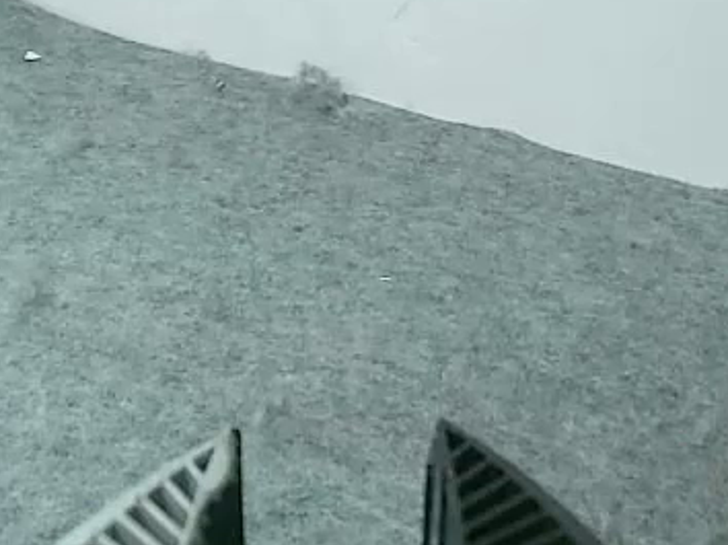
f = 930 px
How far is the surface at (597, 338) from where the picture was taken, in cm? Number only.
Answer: 35.2
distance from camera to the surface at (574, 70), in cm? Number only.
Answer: 46.2
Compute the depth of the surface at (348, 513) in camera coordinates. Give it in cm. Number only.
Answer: 26.5
